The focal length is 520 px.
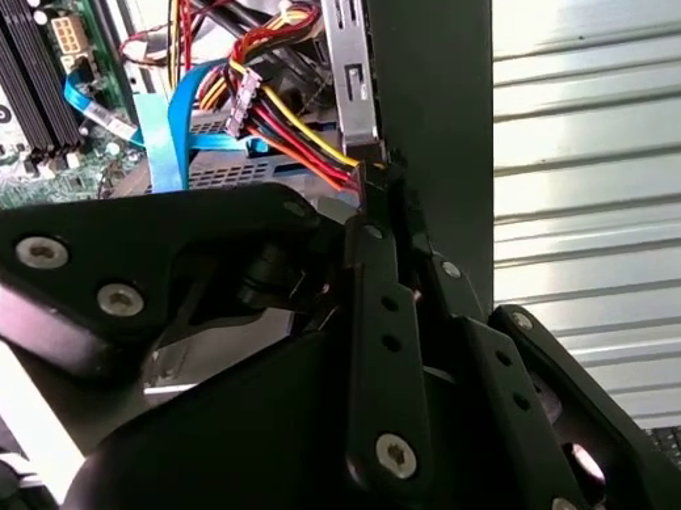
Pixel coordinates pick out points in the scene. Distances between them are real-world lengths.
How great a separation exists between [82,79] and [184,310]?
25.1cm

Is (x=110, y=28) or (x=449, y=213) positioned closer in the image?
(x=449, y=213)

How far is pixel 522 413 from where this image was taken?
83mm

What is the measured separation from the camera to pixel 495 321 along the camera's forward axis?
12.1 cm

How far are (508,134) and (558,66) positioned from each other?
52mm

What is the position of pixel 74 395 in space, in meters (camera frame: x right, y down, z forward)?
(-0.035, 0.018, 0.068)

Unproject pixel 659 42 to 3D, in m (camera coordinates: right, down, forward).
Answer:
(0.198, -0.132, 0.313)

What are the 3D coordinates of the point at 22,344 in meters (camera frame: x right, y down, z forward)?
(-0.041, 0.012, 0.067)

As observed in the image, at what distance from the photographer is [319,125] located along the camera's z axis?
0.935ft

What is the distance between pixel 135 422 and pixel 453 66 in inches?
5.26

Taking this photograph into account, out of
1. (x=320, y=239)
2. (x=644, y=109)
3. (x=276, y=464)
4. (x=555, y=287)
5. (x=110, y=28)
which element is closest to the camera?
(x=276, y=464)

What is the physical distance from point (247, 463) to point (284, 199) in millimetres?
63

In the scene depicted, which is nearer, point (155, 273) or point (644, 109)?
point (155, 273)

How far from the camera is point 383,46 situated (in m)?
0.152

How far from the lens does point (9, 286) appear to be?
6.5 cm

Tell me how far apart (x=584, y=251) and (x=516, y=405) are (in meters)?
0.354

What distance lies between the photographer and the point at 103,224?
0.081 m

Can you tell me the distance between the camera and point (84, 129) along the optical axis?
31.7 cm

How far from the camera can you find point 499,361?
97mm

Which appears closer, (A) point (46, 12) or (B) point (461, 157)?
(B) point (461, 157)

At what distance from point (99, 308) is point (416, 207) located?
0.101m

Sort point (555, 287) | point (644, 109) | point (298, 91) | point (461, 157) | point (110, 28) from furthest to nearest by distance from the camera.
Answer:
1. point (555, 287)
2. point (644, 109)
3. point (110, 28)
4. point (298, 91)
5. point (461, 157)

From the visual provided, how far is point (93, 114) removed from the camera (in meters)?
0.273
